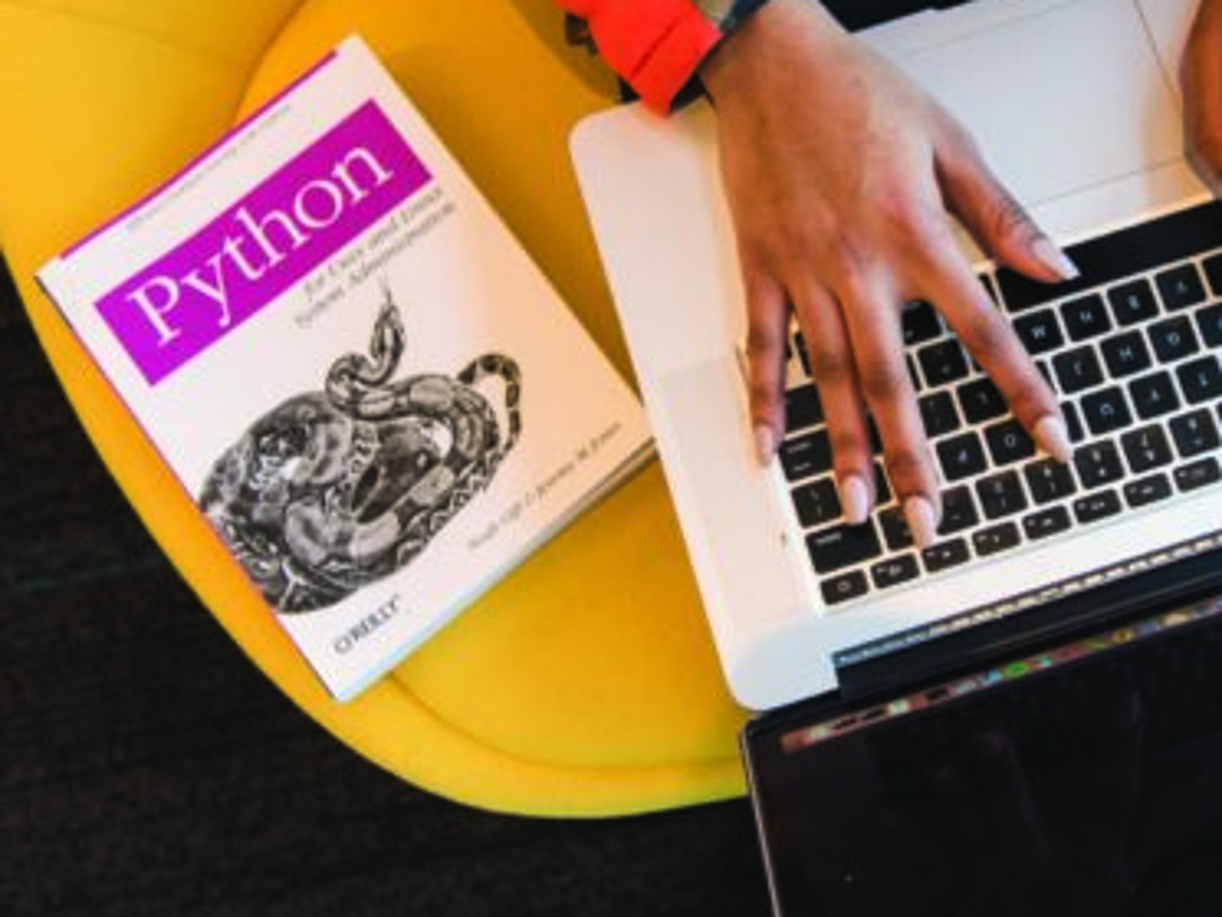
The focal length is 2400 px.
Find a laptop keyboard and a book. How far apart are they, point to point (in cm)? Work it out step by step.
Laptop keyboard: pixel (1161, 382), depth ≈ 87.7 cm
Book: pixel (349, 366), depth ≈ 92.8 cm
Difference in the image plane ≈ 30.7 cm
Depth difference = 92.8 − 87.7 = 5.1 cm
Straight-line distance = √(difference in the image plane² + depth difference²) = √(30.7² + 5.1²) = 31.1 cm
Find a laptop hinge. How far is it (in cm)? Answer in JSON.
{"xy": [1194, 563], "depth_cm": 86.7}
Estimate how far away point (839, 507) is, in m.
0.88
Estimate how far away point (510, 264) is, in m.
0.94
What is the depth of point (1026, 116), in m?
0.91
